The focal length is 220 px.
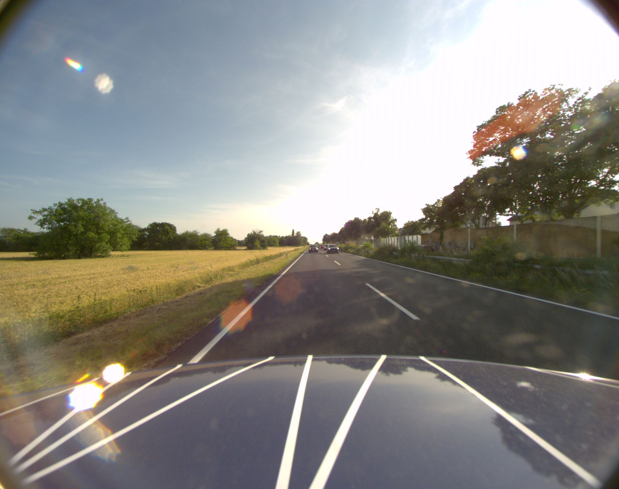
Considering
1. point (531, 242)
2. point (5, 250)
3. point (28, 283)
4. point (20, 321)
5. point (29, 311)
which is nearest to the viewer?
point (20, 321)

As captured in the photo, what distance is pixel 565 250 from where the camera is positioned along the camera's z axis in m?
16.6

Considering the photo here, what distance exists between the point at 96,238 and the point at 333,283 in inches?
1675

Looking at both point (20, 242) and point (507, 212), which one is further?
point (20, 242)

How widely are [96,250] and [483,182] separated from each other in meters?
54.5

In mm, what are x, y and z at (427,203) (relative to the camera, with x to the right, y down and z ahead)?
(22121, -8237, 41126)

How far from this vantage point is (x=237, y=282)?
10.6m

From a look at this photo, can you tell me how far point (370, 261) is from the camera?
63.6ft

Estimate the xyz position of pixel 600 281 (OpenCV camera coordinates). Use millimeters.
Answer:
(7062, 846, 5293)

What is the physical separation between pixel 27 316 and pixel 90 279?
30.4 feet

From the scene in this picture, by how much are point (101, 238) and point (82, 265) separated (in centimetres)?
1640

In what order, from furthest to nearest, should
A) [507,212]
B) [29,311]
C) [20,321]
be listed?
[507,212], [29,311], [20,321]

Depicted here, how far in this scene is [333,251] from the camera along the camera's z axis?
38.6m

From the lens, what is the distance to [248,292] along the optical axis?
297 inches

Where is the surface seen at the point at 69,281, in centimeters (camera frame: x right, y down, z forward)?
(-1379, 199, 1242)

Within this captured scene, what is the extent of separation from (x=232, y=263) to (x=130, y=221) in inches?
1310

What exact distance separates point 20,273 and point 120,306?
57.8 ft

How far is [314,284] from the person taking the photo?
9003 millimetres

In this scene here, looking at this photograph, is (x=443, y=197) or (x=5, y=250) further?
(x=5, y=250)

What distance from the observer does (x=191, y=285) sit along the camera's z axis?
12.3 meters

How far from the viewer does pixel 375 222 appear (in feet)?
253

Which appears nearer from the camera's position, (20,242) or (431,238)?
(431,238)

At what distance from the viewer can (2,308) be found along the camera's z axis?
24.4ft
